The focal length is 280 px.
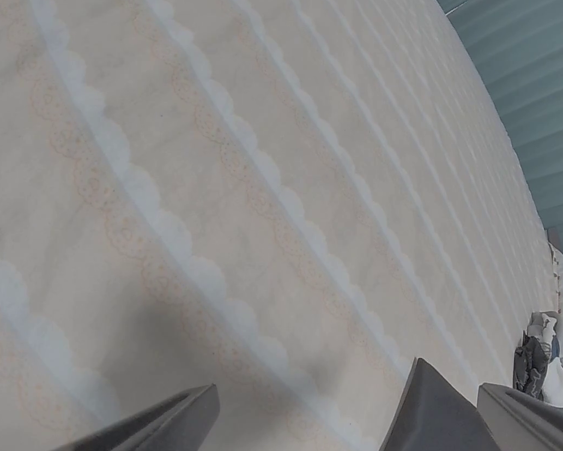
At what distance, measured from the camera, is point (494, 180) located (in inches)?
21.20

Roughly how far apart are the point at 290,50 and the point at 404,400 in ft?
1.046

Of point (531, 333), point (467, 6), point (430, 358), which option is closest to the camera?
point (430, 358)

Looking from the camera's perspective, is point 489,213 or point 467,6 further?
point 467,6

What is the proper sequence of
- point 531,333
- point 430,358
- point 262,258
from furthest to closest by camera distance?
point 531,333
point 430,358
point 262,258

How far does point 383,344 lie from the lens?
0.203 metres

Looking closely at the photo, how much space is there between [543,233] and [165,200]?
140.3 centimetres

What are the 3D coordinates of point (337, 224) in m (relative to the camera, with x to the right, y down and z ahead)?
(0.041, -0.001, 0.210)

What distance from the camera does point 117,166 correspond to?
137mm

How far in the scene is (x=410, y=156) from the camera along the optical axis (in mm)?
305

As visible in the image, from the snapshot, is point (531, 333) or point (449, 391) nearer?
point (449, 391)

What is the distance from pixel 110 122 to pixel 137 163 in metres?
0.027

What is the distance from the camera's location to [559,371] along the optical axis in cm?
33.9

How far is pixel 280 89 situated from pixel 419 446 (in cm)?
31.1

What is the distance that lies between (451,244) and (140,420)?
1.160 feet

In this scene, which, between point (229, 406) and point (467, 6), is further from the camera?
point (467, 6)

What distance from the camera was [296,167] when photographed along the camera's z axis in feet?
0.665

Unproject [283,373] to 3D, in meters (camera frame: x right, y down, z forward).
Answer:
(-0.002, 0.086, 0.154)

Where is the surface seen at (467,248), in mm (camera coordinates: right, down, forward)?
(258, 30, 338)

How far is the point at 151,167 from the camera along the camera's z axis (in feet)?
0.483

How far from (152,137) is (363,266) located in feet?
0.554

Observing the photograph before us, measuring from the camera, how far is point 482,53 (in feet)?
3.449

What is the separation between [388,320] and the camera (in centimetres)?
21.3
